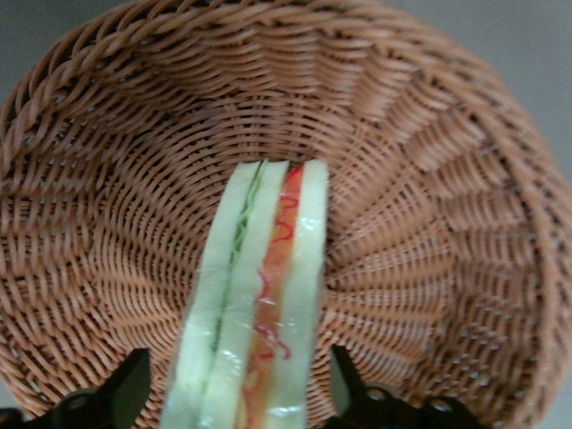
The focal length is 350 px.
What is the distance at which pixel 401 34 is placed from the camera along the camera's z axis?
126 millimetres

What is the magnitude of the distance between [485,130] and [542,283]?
0.237 feet

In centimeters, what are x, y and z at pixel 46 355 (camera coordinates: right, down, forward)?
(-14.1, 8.0, 20.2)

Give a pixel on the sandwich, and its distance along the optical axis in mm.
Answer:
(255, 312), 129 mm

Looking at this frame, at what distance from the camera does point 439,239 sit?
0.19 meters

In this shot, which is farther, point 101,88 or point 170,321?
point 170,321

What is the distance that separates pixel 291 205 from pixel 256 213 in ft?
0.05

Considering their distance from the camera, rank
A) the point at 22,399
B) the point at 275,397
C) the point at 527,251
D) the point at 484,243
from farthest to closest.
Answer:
the point at 22,399 → the point at 484,243 → the point at 527,251 → the point at 275,397

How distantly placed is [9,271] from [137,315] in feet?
0.23

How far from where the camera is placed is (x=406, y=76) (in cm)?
13.7

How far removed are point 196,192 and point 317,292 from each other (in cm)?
9.6

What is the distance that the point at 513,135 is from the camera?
0.13m

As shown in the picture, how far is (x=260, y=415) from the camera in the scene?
4.55 inches

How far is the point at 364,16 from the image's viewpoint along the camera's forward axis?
0.13 metres

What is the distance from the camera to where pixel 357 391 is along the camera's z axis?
10.7 cm

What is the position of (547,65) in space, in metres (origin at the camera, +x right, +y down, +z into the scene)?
(0.132, -0.078, 0.176)

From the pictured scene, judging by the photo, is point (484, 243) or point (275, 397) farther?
point (484, 243)

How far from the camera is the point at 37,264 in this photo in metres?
0.19
